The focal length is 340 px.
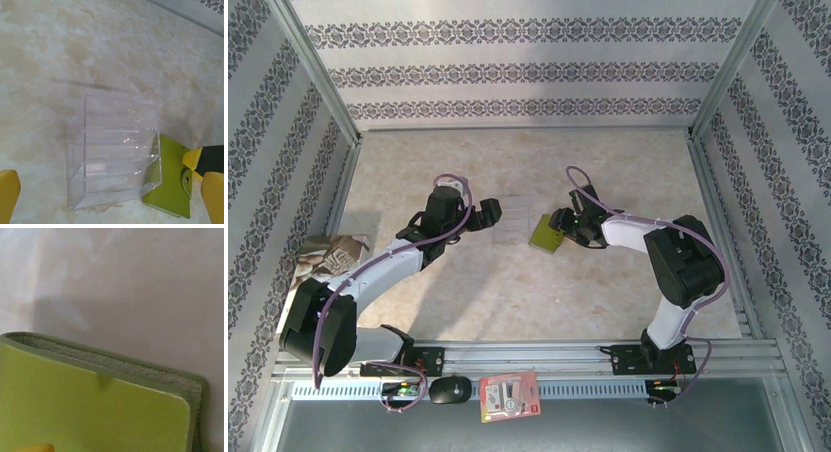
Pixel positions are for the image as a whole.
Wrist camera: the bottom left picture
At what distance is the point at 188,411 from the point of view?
0.080 metres

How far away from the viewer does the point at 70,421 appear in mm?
103

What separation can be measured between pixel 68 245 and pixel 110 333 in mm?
34

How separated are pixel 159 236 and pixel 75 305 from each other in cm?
3.9

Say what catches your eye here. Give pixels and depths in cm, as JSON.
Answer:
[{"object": "card holder", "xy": [97, 420], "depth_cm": 9.7}]

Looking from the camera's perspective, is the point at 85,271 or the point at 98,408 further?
the point at 85,271

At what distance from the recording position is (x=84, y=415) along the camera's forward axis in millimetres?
100

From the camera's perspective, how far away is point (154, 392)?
3.34 inches

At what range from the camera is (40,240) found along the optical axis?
0.416 ft

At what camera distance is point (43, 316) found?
0.131m

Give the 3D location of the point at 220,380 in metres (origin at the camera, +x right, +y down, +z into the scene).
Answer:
(0.030, 0.011, 0.092)

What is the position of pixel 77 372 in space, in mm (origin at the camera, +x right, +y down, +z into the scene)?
(-10, 9, 99)

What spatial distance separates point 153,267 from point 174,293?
0.010 meters

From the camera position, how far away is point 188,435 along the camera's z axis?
3.23 inches

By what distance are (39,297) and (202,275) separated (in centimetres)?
6.5

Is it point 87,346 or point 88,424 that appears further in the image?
point 87,346

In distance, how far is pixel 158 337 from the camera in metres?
0.103
